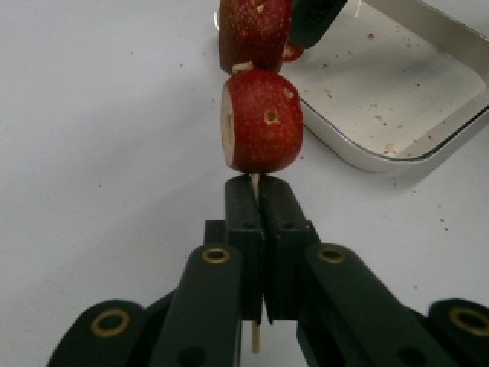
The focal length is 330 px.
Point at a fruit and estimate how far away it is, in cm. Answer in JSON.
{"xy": [262, 116], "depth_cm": 8.6}
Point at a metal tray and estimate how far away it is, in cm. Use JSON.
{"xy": [402, 80], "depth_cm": 20.7}
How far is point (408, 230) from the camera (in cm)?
15.1
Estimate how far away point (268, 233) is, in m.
0.08
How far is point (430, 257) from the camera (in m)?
0.14
